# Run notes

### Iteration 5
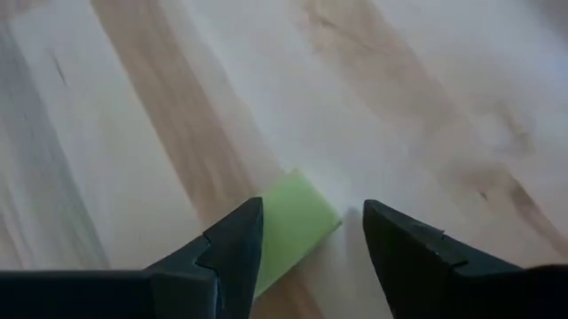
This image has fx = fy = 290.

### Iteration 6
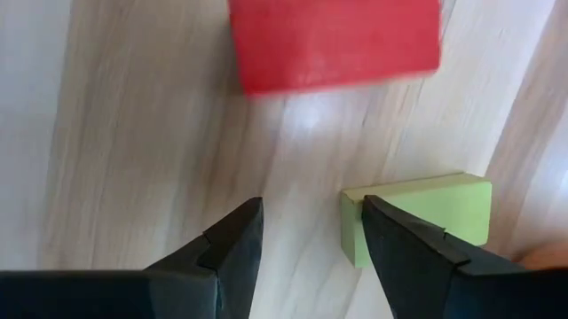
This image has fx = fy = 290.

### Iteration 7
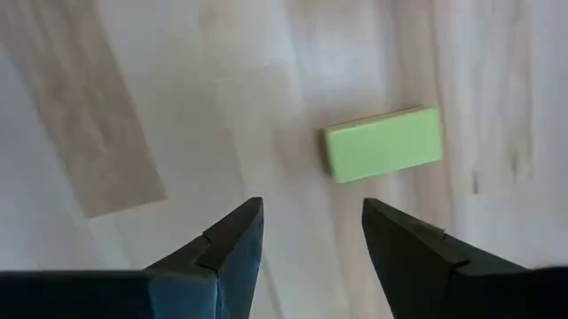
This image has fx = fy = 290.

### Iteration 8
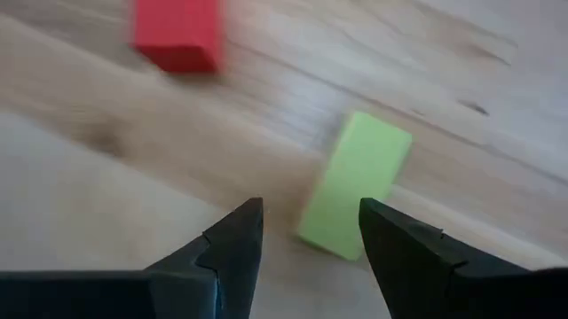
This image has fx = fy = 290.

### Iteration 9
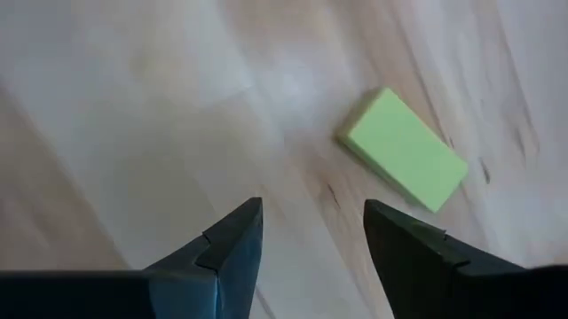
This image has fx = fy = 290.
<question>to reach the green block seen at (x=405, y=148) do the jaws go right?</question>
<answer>Yes.</answer>
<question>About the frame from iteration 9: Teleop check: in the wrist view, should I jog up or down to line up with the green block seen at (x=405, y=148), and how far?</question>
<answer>13 millimetres up.</answer>
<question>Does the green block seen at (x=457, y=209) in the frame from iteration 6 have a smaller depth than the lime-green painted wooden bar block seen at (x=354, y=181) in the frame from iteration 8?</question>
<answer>Yes.</answer>
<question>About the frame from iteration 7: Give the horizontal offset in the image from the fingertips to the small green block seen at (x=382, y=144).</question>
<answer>41 millimetres to the right.</answer>
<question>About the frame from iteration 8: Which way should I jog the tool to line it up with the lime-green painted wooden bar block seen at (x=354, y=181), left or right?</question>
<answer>Right.</answer>
